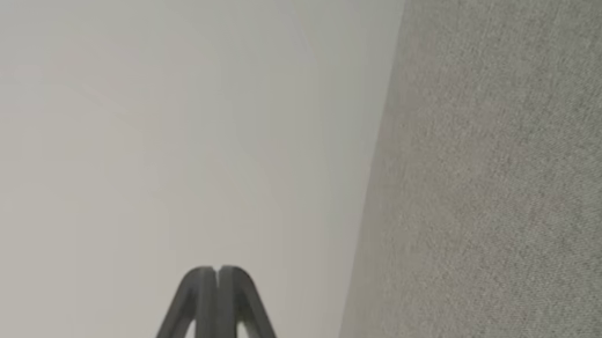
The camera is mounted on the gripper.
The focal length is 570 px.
camera to the spot at pixel (536,207) distance pls
(Unit: inches) No need to be exact. Don't use digits. nine inches
camera to the spot at pixel (498,285) distance pls
(Unit: inches) No need to be exact. Don't use digits. nine inches
camera to the spot at pixel (455,45) distance pls
(Unit: inches) No need to be exact. Don't use digits. eleven inches
camera to the spot at pixel (402,317) distance pls
(Unit: inches) No need to be exact. Don't use digits. thirteen inches
camera to the spot at pixel (434,81) distance pls
(Unit: inches) No need to be exact. Don't use digits. twelve inches
camera to the spot at pixel (560,251) distance pls
(Unit: inches) No need to be exact. Don't use digits. eight inches
Estimate depth: the spot at pixel (409,94). (Unit: inches) No need to be exact. Don't use digits. fourteen inches
